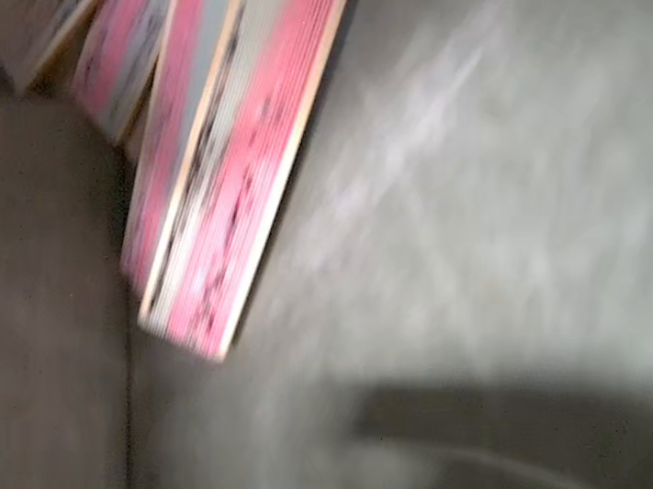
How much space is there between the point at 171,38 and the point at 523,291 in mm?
130

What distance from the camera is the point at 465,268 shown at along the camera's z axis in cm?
12.2

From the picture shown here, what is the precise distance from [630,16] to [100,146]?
19.4cm

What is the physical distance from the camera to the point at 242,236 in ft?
0.573

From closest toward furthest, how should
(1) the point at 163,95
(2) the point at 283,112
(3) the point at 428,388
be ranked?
(3) the point at 428,388, (2) the point at 283,112, (1) the point at 163,95

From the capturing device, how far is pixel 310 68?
0.167 meters

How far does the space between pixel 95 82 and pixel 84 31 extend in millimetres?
18

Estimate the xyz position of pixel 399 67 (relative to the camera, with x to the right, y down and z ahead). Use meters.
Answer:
(0.014, -0.037, 0.151)

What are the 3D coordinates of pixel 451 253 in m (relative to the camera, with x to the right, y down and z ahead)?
(0.022, 0.002, 0.125)

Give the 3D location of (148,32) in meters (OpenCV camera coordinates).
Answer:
(-0.067, -0.073, 0.226)

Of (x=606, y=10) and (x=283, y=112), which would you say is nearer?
(x=606, y=10)

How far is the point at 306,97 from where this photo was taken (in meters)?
0.169

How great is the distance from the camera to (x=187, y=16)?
0.184 metres

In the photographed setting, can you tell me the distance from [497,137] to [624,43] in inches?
0.90

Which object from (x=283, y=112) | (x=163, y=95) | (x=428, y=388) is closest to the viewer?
(x=428, y=388)

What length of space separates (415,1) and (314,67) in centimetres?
2.9

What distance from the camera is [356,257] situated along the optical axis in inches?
5.74

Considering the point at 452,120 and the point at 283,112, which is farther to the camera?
the point at 283,112

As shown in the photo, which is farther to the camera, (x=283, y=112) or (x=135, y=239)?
(x=135, y=239)

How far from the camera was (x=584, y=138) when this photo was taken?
10.9 cm

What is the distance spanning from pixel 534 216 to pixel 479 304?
1.6 cm

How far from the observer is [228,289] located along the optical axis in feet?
0.579

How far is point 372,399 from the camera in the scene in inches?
5.16
